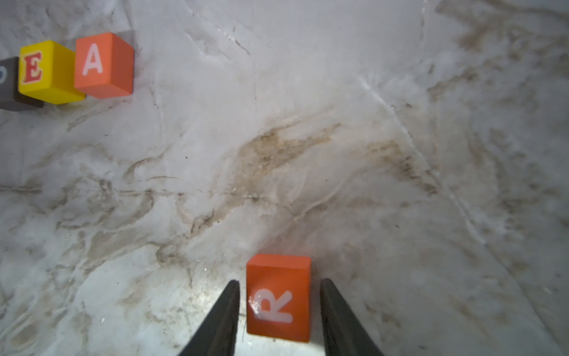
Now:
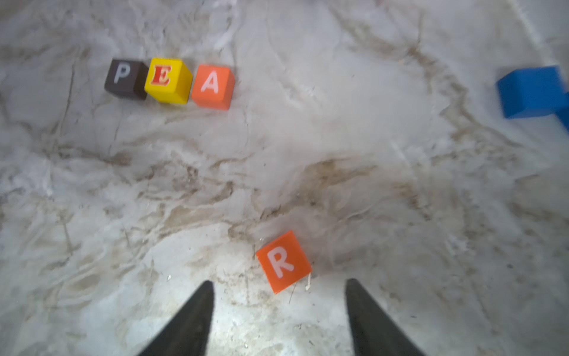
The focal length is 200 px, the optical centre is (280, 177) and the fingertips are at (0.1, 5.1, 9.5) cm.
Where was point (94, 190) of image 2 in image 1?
[15, 228]
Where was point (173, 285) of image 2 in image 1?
[108, 330]
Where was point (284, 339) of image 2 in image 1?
out of view
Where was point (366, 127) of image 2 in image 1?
[317, 67]
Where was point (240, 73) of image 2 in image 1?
[138, 37]
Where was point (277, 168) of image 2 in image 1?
[202, 159]
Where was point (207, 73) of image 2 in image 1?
[86, 49]
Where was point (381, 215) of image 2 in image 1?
[356, 198]
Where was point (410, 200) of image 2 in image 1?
[400, 167]
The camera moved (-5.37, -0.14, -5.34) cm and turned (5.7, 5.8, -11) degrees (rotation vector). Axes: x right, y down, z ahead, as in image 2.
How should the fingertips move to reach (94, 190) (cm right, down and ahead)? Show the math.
Match in image 1: (15, 228)
Lens distortion: small
Corrected for the turn = (15, 228) rotated by (-5.7, -5.8, 11) degrees = (-65, 196)
Disparity in x = -65 − 94 = -159 px
Pixels from centre = -65 − 280 = -345 px
Depth = (focal length × move right − pixels from centre × move ahead) / disparity = (200 × (-5.37) − (-345) × (-5.34)) / (-159) = (-1074 − 1842.3) / (-159) = -2916.3 / (-159) = 18.3 cm
Right of the camera = (x − centre x) × depth / focal length = (94 − 280) × 18.3 / 200 = -17.0 cm
Down from the camera = (y − centre y) × depth / focal length = (190 − 177) × 18.3 / 200 = 1.2 cm
Offset = (right, down, depth) − fingertips = (-17.0, 1.2, 18.3) − (0.1, 5.1, 9.5) = (-17.1, -3.9, 8.8) cm
Would closing now pinch that exact spot? no
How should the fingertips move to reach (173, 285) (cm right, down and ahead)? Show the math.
Match in image 1: (108, 330)
Lens distortion: small
Corrected for the turn = (108, 330) rotated by (-5.7, -5.8, 11) degrees = (17, 338)
Disparity in x = 17 − 173 = -156 px
Pixels from centre = 17 − 280 = -263 px
Depth = (focal length × move right − pixels from centre × move ahead) / disparity = (200 × (-5.37) − (-263) × (-5.34)) / (-156) = (-1074 − 1404.42) / (-156) = -2478.42 / (-156) = 15.9 cm
Right of the camera ≈ -8.6 cm
Down from the camera ≈ 8.1 cm
Offset = (right, down, depth) − fingertips = (-8.6, 8.1, 15.9) − (0.1, 5.1, 9.5) = (-8.7, 3.0, 6.4) cm
Would closing now pinch that exact spot? no
